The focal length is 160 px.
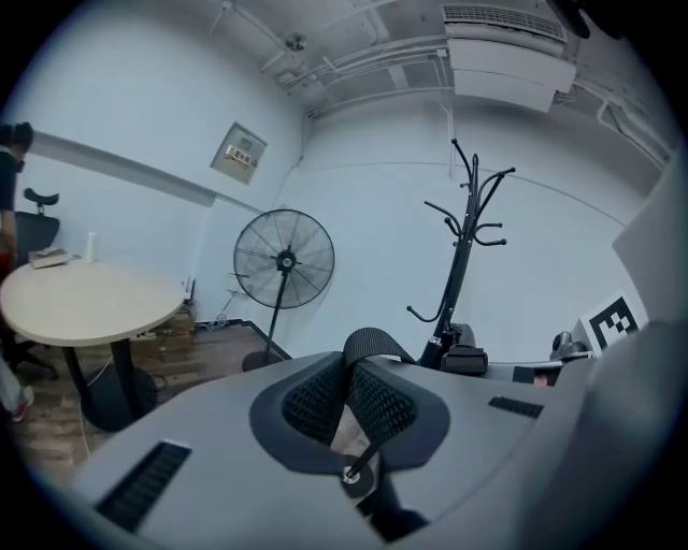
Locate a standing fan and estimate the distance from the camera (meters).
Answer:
(284, 262), 1.355 meters

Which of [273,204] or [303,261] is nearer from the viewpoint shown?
[303,261]

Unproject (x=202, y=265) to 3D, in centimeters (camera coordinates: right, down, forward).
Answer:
(-168.2, -9.7, 156.1)

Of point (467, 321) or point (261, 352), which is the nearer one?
point (467, 321)

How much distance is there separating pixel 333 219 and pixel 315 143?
1.462m

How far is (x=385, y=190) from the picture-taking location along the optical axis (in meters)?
1.406

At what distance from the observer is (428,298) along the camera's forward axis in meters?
1.116

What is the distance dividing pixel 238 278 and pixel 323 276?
0.750m

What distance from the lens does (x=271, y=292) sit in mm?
1434

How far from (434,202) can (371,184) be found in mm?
645

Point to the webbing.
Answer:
(366, 346)

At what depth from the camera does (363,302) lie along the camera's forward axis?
1.361m

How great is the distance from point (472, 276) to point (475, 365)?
1.171m

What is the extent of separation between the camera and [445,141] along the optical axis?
116.3cm

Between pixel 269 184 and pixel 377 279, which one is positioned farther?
pixel 269 184

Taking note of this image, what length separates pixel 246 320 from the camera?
7.315ft

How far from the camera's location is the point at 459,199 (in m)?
1.085

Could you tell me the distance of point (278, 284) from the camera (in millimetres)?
1450

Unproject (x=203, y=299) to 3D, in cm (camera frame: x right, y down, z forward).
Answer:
(-176.6, 31.5, 164.6)
